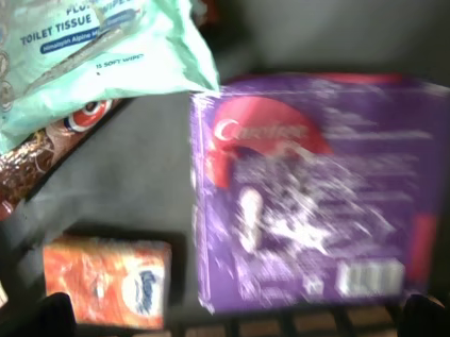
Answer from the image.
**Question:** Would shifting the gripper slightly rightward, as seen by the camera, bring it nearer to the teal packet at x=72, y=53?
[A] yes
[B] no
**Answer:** [B] no

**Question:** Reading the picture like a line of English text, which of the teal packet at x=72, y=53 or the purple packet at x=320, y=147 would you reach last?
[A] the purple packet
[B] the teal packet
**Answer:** [A] the purple packet

